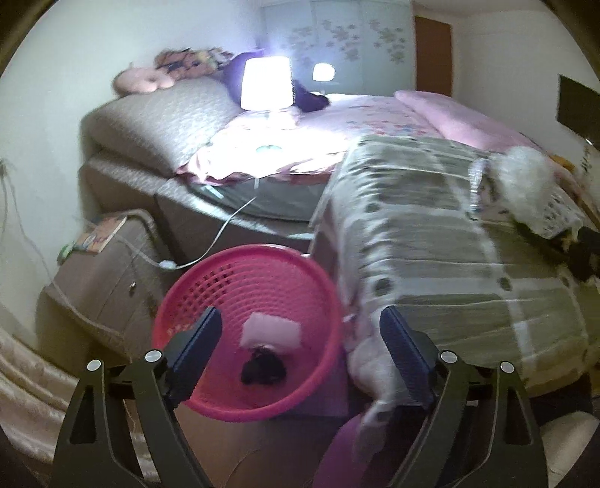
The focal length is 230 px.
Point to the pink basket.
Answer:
(247, 330)

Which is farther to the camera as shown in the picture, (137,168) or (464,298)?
(137,168)

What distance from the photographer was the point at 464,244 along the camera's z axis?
7.27 inches

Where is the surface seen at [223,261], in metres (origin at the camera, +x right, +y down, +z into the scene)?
(-0.100, 0.015, 0.293)

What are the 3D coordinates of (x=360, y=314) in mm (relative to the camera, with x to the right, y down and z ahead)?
(52, 55, 189)

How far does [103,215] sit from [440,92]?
4.497 meters

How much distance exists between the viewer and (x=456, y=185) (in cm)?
26.0

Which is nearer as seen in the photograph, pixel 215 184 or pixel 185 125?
pixel 215 184

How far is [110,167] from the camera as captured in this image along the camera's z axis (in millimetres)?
643

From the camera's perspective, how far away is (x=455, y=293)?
14.9cm

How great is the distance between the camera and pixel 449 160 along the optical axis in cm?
32.6

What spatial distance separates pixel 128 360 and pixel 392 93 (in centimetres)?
405.9

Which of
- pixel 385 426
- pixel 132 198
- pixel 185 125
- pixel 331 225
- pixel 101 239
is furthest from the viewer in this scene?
pixel 185 125

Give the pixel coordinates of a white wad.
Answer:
(271, 330)

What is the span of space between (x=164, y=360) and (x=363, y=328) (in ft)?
0.504

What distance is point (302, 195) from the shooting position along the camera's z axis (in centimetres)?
72.1

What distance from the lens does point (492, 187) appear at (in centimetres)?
18.4

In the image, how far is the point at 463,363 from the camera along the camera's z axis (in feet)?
0.198

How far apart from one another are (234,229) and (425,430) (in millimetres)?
754
